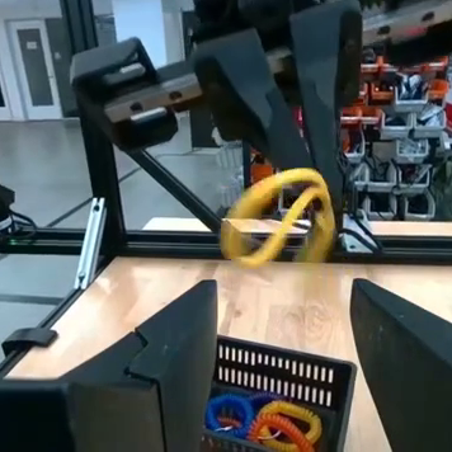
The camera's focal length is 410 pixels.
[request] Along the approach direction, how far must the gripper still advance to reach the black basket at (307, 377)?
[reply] About 21.7 centimeters, forward only.
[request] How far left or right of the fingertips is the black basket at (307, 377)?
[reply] From here, 5.0 centimeters to the right.
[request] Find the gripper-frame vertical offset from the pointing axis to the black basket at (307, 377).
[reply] Go 21.5 centimeters down.
